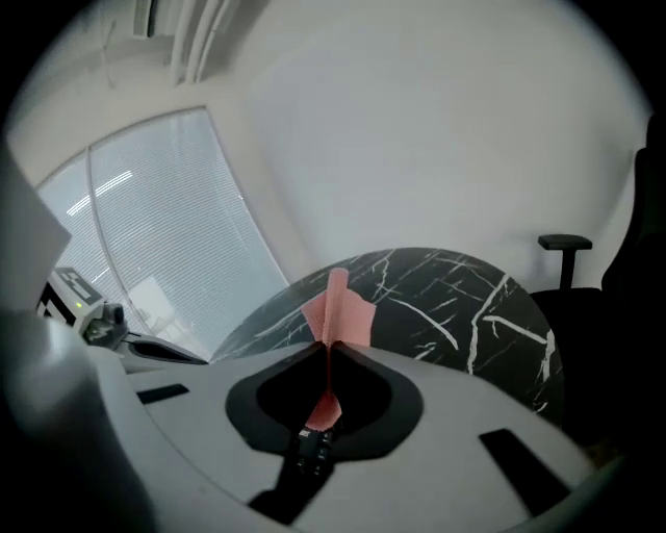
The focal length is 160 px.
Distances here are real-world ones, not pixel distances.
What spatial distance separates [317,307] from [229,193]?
1.37 meters

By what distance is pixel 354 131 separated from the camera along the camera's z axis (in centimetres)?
62.1

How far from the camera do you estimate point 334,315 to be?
4.26 inches

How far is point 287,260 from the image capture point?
1355 mm

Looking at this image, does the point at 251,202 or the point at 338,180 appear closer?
the point at 338,180

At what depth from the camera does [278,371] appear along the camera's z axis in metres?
0.06

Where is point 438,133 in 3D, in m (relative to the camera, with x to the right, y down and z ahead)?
(0.405, -0.496, 0.426)

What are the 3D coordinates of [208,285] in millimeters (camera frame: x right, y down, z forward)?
(-893, 157, 963)

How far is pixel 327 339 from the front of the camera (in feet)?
0.34

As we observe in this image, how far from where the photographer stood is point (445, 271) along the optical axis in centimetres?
31.6

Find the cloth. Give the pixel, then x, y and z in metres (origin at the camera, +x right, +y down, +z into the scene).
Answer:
[336, 307], at (0.003, 0.031, 0.111)

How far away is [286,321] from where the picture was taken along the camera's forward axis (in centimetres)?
42.4

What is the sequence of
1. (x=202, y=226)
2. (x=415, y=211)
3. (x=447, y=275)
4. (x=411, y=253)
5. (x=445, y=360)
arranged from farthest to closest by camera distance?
(x=202, y=226)
(x=415, y=211)
(x=411, y=253)
(x=447, y=275)
(x=445, y=360)

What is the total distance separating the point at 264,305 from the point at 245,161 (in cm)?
122.1

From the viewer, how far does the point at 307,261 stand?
1461 millimetres

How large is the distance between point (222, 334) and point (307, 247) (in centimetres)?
100.0

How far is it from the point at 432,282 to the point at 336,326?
0.969 ft

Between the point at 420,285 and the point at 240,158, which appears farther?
the point at 240,158
